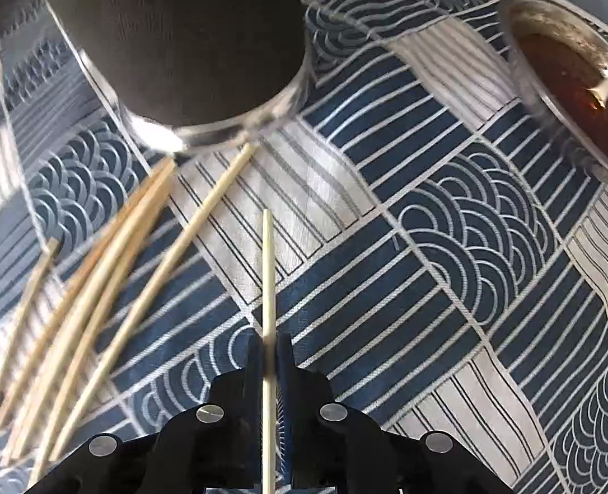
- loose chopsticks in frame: yes
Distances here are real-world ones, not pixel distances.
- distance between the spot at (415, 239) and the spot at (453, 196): 3 centimeters
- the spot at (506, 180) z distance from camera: 15 centimeters
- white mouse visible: no
